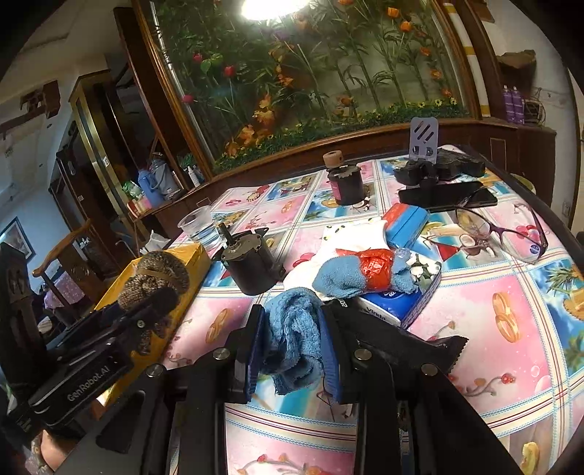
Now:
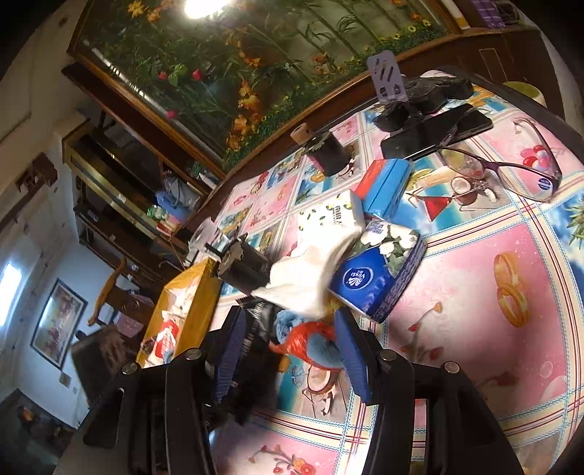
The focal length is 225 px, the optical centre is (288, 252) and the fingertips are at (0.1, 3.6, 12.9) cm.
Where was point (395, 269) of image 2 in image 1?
[424, 288]
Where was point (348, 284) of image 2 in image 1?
[382, 294]
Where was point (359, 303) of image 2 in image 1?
[390, 311]
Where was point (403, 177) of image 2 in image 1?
[421, 223]
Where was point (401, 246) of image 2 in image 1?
[428, 271]
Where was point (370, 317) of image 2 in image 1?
[400, 324]
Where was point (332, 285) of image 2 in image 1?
[364, 294]
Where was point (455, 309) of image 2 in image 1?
[465, 327]
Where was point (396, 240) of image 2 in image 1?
[425, 266]
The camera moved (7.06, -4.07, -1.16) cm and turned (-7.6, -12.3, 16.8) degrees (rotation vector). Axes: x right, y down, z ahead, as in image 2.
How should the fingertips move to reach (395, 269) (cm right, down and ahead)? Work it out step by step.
In image 1: (424, 288)
Lens distortion: too large to triangulate
Estimated depth ~ 14.5 cm
Right of the camera ~ 7.5 cm
Down from the camera ~ 1.2 cm
Offset = (right, down, depth) - fingertips = (7.5, 1.2, 14.5) - (0.1, 3.6, 12.9) = (7.4, -2.4, 1.6) cm
Between the fingers? no
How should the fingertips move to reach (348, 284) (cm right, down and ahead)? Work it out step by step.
In image 1: (382, 294)
Lens distortion: too large to triangulate
Estimated depth ~ 16.5 cm
Right of the camera ~ 4.6 cm
Down from the camera ~ 2.4 cm
Offset = (right, down, depth) - fingertips = (4.6, 2.4, 16.5) - (0.1, 3.6, 12.9) = (4.5, -1.2, 3.6) cm
Between the fingers? no
